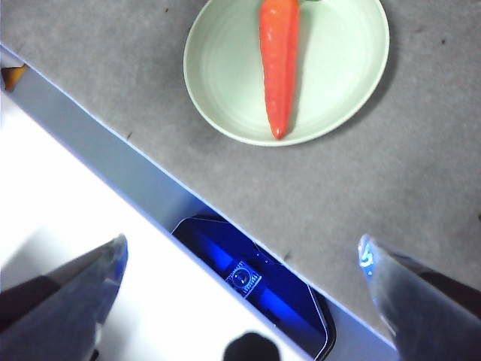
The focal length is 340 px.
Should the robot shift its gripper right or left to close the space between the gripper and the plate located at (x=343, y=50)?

Right.

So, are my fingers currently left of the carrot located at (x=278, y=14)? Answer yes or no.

Yes.

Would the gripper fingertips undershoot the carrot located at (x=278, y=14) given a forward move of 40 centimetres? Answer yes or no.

No.

